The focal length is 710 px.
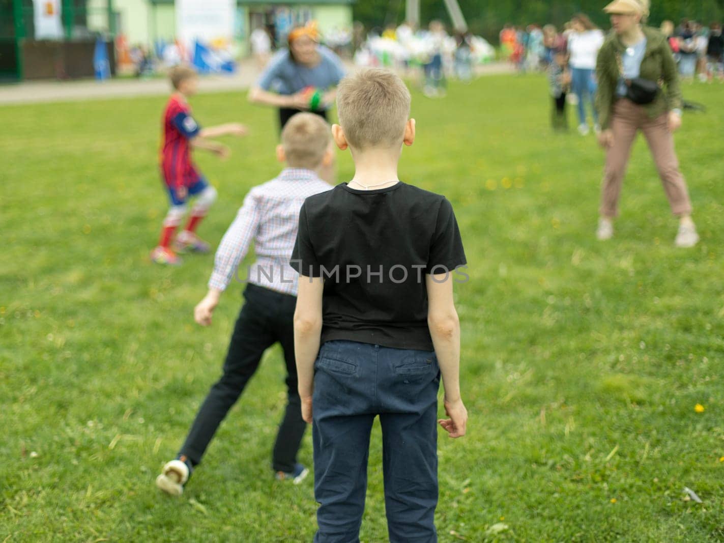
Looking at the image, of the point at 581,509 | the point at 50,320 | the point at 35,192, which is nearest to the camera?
the point at 581,509

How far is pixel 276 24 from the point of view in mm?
44385

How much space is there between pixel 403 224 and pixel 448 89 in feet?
76.6

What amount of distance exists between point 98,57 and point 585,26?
72.0ft

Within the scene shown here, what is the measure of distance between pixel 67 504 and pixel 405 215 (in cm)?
231

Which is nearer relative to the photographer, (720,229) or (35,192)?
(720,229)

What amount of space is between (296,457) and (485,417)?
1.16 metres

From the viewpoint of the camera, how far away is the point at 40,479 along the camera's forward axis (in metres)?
3.52

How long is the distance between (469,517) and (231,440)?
142 centimetres

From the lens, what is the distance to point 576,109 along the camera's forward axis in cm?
1644

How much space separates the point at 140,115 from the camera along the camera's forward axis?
17.9m

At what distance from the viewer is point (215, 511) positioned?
337cm

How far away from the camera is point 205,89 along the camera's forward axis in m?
25.5

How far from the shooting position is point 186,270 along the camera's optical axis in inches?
265

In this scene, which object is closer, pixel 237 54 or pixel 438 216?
pixel 438 216

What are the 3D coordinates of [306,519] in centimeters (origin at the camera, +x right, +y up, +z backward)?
(-26, -116, -330)

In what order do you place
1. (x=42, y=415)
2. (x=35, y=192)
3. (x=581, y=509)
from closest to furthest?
(x=581, y=509)
(x=42, y=415)
(x=35, y=192)

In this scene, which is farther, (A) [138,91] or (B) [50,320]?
(A) [138,91]

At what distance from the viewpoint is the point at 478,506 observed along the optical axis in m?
3.36

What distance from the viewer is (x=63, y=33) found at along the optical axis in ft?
91.2

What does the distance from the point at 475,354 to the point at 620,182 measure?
287 cm

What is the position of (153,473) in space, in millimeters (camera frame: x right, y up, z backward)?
(-1074, -1042, -3650)

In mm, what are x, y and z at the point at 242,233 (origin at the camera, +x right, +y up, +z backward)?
(-530, 167, -3142)
